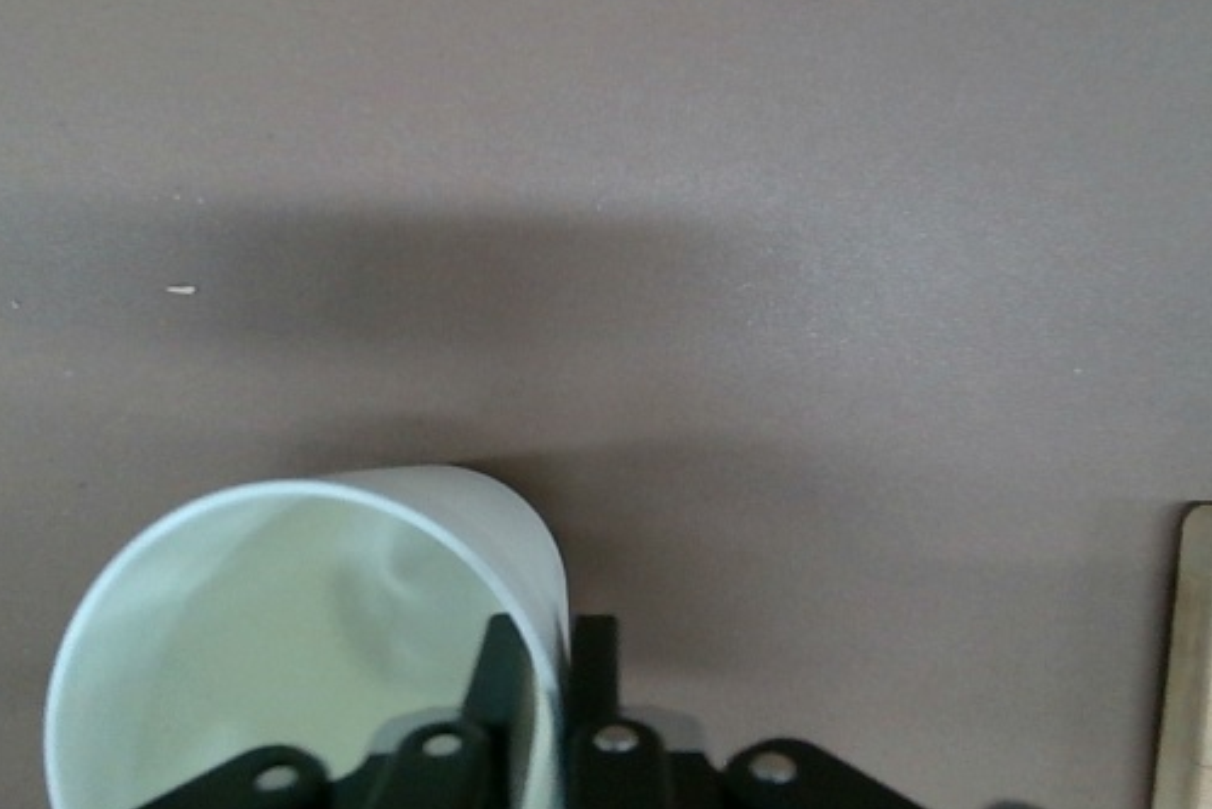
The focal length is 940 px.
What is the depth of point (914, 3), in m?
0.204
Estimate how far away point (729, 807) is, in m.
0.109
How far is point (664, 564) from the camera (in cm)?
21.0
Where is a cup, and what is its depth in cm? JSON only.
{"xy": [285, 611], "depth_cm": 18.8}
